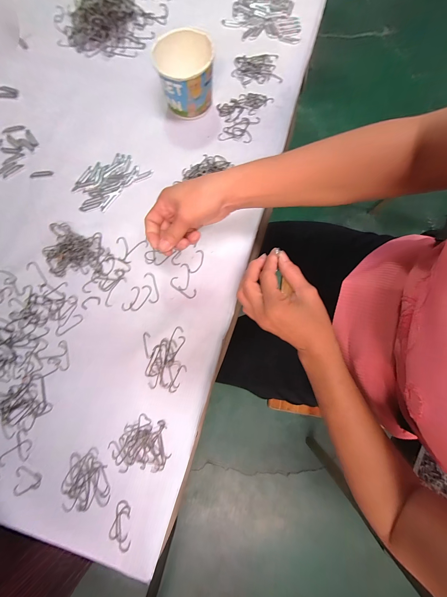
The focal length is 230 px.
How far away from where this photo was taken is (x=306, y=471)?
985 millimetres

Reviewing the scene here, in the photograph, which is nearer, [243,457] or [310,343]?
[310,343]

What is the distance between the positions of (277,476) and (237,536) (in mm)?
321

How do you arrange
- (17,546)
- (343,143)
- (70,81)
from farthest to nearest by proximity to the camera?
(70,81) > (17,546) > (343,143)

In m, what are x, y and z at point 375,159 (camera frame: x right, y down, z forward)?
(0.160, -0.146, 0.245)

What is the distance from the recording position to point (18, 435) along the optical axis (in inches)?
12.74

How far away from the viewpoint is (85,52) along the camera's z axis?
0.442 meters

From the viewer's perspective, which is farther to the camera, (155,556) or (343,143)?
(155,556)

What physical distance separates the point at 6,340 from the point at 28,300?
0.213ft

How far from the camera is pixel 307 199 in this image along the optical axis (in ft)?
0.920

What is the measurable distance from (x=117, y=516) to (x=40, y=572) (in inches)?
6.23

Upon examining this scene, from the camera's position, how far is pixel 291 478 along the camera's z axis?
977 mm

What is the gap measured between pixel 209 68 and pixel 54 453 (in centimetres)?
59.7

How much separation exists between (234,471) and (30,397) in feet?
3.027

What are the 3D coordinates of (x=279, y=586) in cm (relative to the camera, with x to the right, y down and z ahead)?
(26.7, 137.7, 111.7)

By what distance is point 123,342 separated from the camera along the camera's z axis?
0.345 m

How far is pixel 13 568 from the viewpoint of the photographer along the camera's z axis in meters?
0.310

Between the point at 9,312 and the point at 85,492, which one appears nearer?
the point at 85,492

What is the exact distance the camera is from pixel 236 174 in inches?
10.05

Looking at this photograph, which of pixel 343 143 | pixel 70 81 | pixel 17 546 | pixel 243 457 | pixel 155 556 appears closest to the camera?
pixel 343 143

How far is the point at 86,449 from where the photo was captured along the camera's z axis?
1.059 ft

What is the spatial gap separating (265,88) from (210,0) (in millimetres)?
240

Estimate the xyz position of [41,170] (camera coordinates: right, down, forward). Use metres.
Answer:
(-0.310, -0.219, 0.398)
